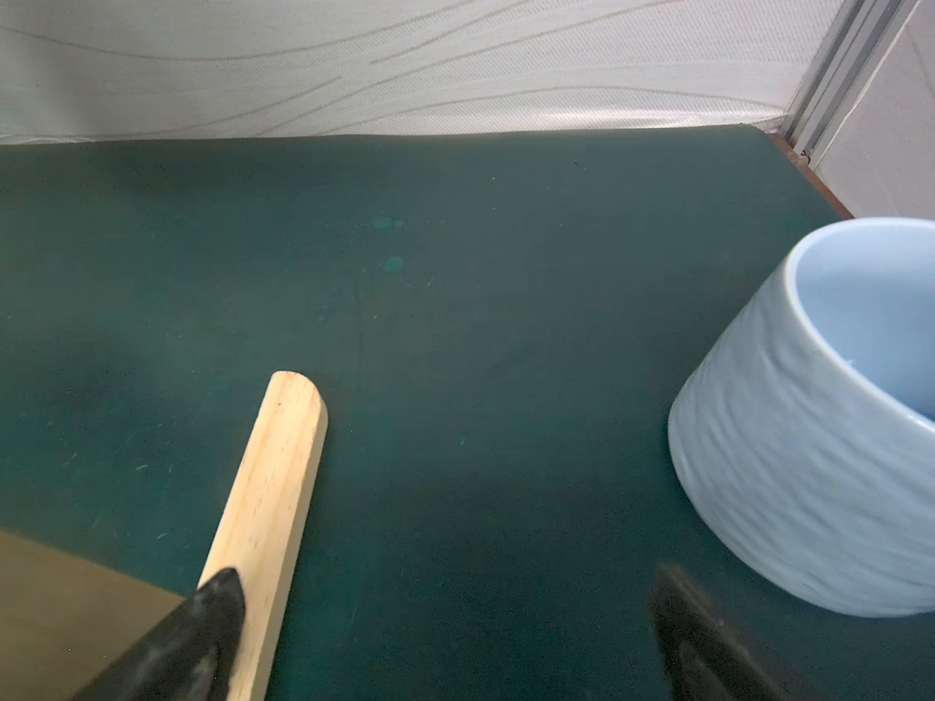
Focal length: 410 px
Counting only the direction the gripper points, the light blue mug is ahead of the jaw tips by 1.2 inches.
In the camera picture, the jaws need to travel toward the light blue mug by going up.
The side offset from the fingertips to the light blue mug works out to 4.3 inches right.
